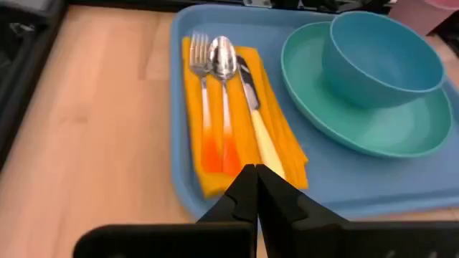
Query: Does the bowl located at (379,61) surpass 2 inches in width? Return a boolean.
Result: True
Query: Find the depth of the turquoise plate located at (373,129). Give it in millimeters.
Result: 315 millimeters.
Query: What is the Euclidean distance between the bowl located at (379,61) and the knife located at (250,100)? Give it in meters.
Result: About 0.206 meters apart.
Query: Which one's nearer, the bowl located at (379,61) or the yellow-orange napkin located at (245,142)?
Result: The yellow-orange napkin is nearer.
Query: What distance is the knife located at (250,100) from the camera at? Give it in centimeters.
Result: 30.3 centimeters or so.
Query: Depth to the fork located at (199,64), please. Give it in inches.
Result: Maybe 12.6 inches.
